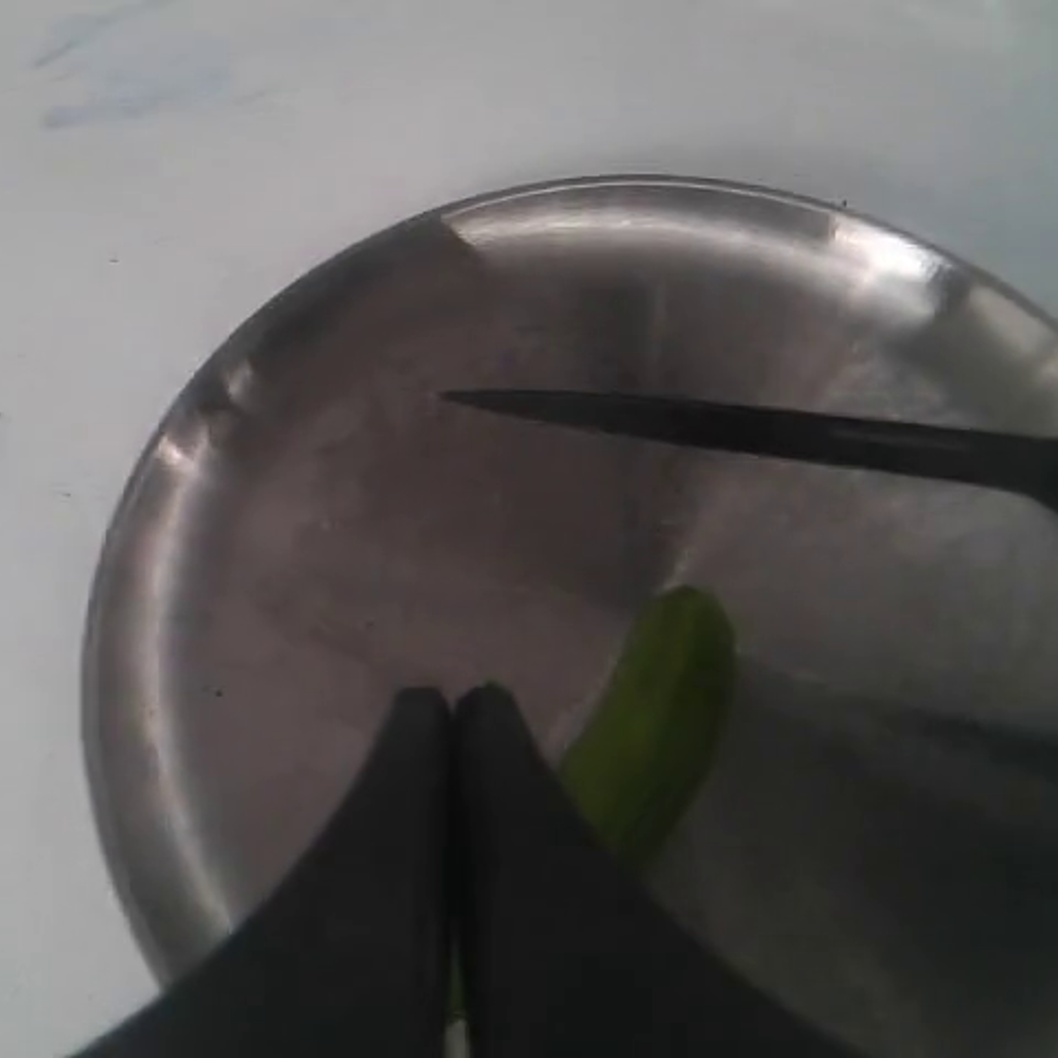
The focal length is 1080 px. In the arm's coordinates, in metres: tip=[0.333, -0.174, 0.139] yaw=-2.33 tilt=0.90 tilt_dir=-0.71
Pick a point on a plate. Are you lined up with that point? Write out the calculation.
Plate: at (909, 849)
Where the gripper would land if it went straight down: (483, 938)
Offset right in the image ≈ 0.087 m
Offset up in the image ≈ 0.017 m
Image right, in the arm's axes = (cos(yaw), sin(yaw)) = (cos(-2.33), sin(-2.33)) = (-0.688, -0.725)
Image up, in the arm's axes = (-sin(yaw), cos(yaw)) = (0.725, -0.688)
Move = offset right * image right + offset up * image up = 0.087 * (-0.688, -0.725) + 0.017 * (0.725, -0.688) = (-0.048, -0.075) m
New position = tip + move = (0.333, -0.174) + (-0.048, -0.075) = (0.285, -0.249) m
Length of the move = sqrt((-0.048)^2 + (-0.075)^2) = 0.089 m
Lined up (within 0.02 m)? 0.089 >= 0.02, so no
